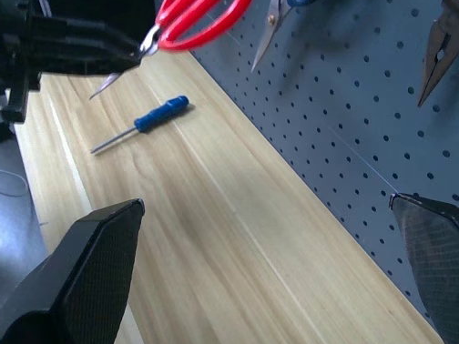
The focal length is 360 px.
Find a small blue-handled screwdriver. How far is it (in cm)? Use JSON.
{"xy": [174, 106], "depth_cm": 50.2}
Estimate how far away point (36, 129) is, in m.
0.475
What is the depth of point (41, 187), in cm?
40.8
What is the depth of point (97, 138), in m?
0.469
